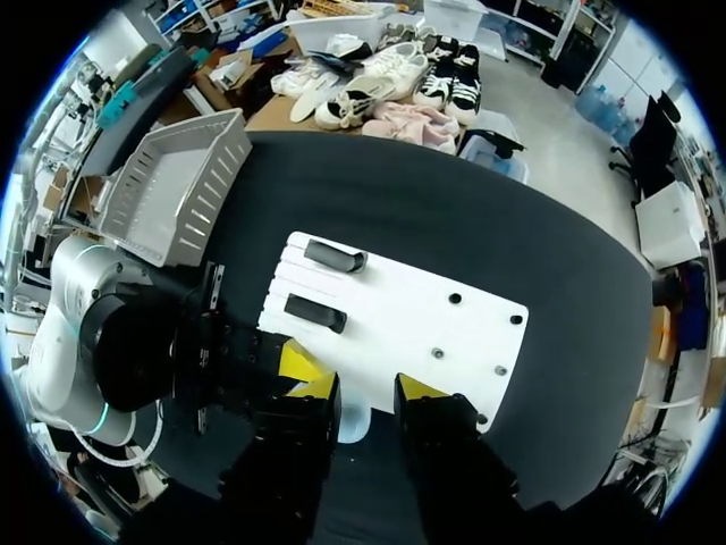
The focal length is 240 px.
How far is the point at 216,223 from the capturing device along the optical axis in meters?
0.296

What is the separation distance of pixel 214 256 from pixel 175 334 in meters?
0.201

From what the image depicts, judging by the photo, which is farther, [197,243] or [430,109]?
[430,109]

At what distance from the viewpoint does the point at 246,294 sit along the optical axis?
27.2 cm

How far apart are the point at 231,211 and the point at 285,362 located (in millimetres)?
272

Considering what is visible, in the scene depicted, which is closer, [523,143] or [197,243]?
[197,243]

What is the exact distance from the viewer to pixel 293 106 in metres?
0.613

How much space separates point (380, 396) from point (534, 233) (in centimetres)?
28.2

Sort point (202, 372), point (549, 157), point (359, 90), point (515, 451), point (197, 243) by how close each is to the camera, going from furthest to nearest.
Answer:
1. point (549, 157)
2. point (359, 90)
3. point (197, 243)
4. point (515, 451)
5. point (202, 372)

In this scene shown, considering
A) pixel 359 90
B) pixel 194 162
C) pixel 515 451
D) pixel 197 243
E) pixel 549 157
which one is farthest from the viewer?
pixel 549 157

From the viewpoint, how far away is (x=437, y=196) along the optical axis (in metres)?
0.273

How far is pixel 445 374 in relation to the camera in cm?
23.4

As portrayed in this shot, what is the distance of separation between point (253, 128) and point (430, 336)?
32.70 inches

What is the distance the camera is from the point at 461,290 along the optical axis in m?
0.247

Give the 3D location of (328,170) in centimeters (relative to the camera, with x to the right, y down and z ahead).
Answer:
(-5.3, -15.3, 29.1)

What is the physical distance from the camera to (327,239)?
0.274 m

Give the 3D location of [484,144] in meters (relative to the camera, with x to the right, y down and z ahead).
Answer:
(0.533, -0.641, 0.862)

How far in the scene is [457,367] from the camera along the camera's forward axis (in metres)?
0.234

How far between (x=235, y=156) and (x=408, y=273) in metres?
0.305

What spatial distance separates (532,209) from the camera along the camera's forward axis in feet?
0.862

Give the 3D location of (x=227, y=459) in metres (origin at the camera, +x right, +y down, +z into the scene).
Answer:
(-0.209, 0.259, 0.239)

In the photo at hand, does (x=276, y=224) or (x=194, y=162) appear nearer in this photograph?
(x=276, y=224)

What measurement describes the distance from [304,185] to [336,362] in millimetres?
225
